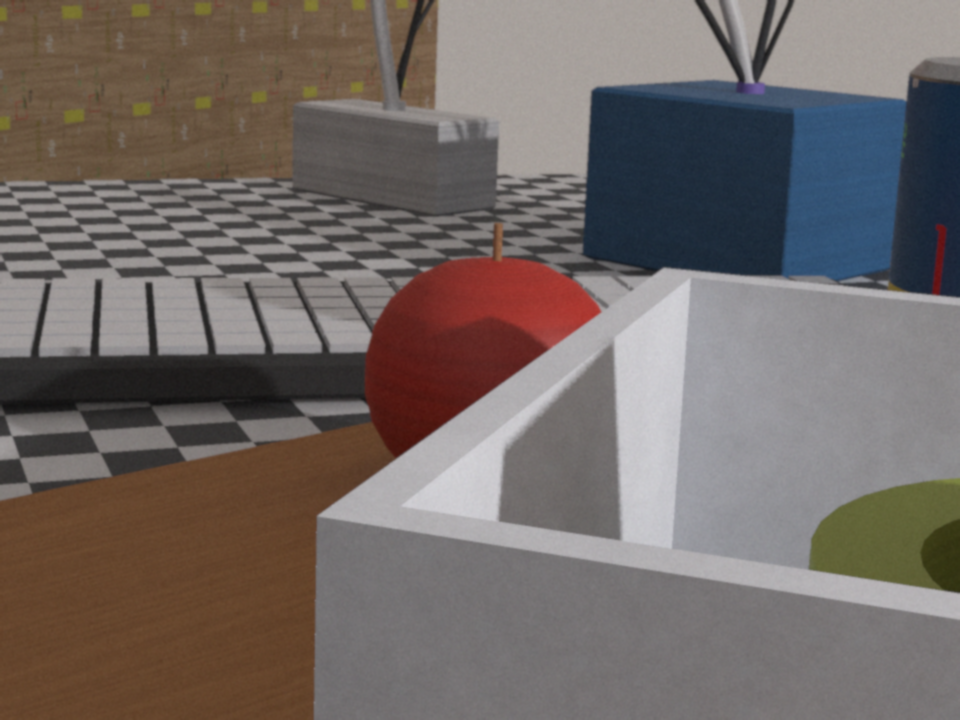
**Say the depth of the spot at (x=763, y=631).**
Approx. 20.9 cm

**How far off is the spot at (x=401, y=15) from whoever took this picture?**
Approx. 549.9 cm

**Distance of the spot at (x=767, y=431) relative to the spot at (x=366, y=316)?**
Approx. 24.2 cm

